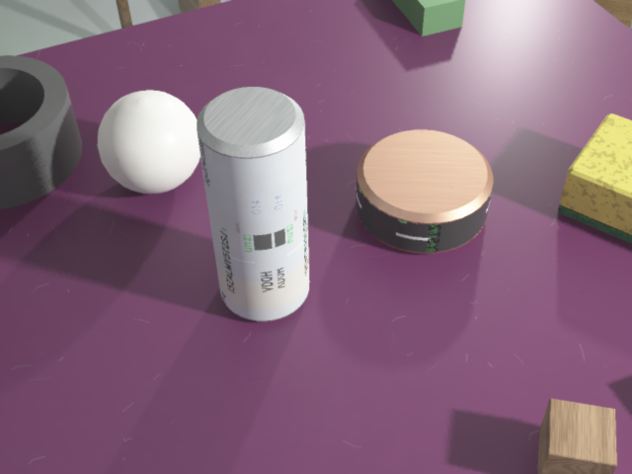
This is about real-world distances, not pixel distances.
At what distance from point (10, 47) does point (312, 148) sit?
6.037 ft

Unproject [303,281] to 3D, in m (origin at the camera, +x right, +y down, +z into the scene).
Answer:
(-0.007, 0.026, 0.495)

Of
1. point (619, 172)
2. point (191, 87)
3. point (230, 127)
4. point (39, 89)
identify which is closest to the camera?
point (230, 127)

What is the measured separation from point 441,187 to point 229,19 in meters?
0.286

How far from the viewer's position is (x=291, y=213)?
1.462 ft

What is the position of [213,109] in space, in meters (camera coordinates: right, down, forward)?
(-0.050, -0.063, 0.425)

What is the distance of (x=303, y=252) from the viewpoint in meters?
0.479

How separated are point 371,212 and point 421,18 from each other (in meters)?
0.232

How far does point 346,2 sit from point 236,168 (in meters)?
0.368

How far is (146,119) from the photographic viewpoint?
0.531 metres

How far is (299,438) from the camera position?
451 millimetres

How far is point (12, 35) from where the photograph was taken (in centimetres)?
225.8

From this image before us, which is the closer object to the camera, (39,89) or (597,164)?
(597,164)

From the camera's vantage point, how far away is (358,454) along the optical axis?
1.457 ft

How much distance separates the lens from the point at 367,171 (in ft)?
1.768

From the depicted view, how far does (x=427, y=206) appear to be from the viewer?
1.695 ft

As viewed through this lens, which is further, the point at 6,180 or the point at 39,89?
the point at 39,89
